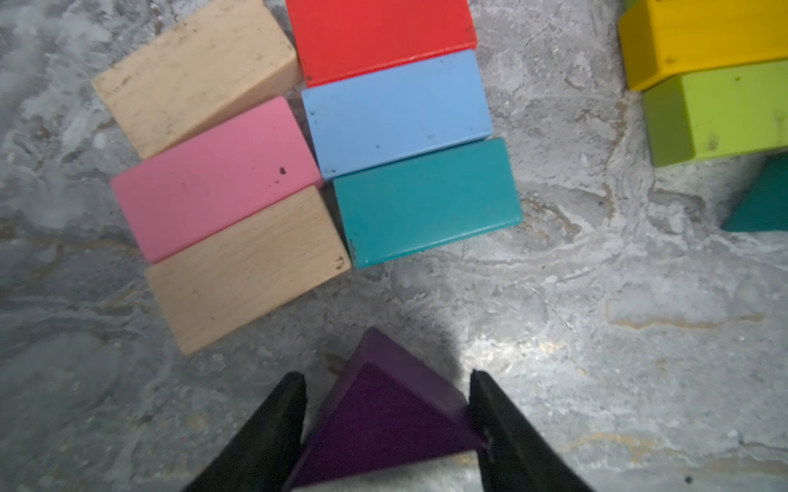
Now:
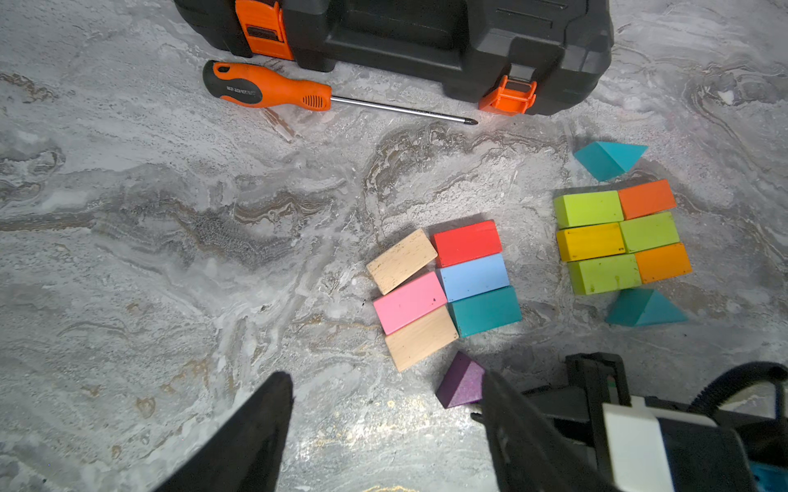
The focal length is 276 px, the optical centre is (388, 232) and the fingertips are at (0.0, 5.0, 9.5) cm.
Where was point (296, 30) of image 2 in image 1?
out of view
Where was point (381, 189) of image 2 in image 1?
out of view
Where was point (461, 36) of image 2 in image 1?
out of view
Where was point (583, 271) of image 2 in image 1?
[693, 99]
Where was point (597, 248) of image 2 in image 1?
[733, 40]
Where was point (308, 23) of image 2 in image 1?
out of view
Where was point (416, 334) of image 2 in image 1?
[232, 260]
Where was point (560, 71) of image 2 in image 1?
out of view
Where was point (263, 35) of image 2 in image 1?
out of view
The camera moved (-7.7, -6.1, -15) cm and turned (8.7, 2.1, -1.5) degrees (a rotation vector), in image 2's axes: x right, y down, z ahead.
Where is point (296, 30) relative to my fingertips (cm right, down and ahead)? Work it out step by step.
In image 1: out of view, so can't triangulate
Estimated depth ≈ 22.7 cm
Right of the camera ≈ -7.5 cm
Down from the camera ≈ -15.6 cm
Offset = (right, down, depth) - fingertips = (-7.5, -15.6, 22.7) - (0.0, 5.0, 9.5) = (-7.5, -20.6, 13.2) cm
Between the fingers? no
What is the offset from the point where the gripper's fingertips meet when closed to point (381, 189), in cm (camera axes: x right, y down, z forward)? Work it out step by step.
In image 1: out of view, so can't triangulate
Estimated depth ≈ 26.6 cm
Right of the camera ≈ -0.7 cm
Down from the camera ≈ -3.9 cm
Offset = (right, down, depth) - fingertips = (-0.7, -3.9, 26.6) - (0.0, 5.0, 9.5) = (-0.7, -8.9, 17.1) cm
Between the fingers? no
